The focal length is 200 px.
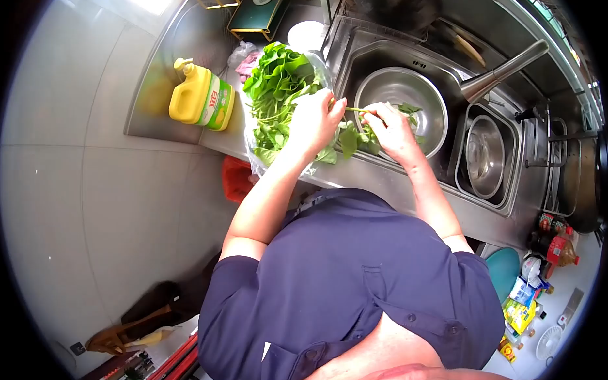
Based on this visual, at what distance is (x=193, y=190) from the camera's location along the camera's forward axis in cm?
63.2

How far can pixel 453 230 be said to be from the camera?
0.30 metres

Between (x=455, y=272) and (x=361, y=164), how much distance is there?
0.39 meters

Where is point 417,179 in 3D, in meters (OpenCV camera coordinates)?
(0.194, -0.015, 0.306)

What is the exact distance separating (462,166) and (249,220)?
2.119 ft

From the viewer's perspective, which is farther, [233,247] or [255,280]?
[233,247]

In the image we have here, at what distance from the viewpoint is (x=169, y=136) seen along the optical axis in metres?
0.53

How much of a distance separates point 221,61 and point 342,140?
49.2 centimetres

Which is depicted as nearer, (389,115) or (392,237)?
(392,237)

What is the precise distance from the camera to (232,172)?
0.69 meters

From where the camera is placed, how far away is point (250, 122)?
44.7 cm

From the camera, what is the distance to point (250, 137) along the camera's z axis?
43.7cm

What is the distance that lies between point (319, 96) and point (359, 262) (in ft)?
0.79

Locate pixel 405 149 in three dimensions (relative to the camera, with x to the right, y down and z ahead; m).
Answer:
(0.165, -0.064, 0.292)

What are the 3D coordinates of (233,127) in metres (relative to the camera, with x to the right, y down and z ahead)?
(-0.227, -0.197, 0.596)

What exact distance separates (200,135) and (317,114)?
473 mm

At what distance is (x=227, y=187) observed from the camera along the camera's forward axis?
2.398 feet

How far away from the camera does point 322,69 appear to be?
0.38 meters

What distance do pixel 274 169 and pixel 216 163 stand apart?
451mm

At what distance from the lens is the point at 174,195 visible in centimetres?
61.8
